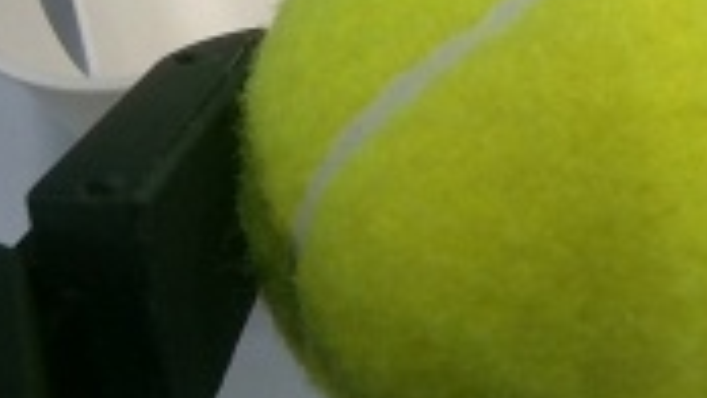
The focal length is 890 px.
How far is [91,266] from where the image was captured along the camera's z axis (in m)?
0.076

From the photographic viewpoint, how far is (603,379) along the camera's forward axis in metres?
0.071

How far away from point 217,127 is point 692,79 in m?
0.044

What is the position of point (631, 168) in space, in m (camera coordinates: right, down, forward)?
(0.022, -0.002, 0.067)

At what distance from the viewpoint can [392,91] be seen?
7.2 centimetres

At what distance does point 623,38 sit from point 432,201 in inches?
0.79

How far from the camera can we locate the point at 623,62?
6.7 cm

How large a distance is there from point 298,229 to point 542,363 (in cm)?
2.4

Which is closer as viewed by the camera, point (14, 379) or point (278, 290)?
point (14, 379)

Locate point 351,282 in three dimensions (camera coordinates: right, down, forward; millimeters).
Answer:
(0, 7, 76)

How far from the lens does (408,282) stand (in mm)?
73

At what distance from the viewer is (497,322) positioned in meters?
0.071

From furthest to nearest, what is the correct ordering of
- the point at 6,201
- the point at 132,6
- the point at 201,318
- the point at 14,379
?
the point at 6,201
the point at 132,6
the point at 201,318
the point at 14,379

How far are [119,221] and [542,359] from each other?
3.5 cm

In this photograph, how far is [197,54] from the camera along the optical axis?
0.100 m

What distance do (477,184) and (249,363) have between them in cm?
20.7

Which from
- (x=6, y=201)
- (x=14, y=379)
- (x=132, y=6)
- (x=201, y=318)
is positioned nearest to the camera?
(x=14, y=379)

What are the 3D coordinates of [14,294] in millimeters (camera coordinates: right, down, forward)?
(-25, 7, 73)

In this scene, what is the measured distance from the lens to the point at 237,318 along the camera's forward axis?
0.095 m

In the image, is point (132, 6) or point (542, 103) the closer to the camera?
point (542, 103)

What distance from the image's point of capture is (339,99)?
7.6 cm
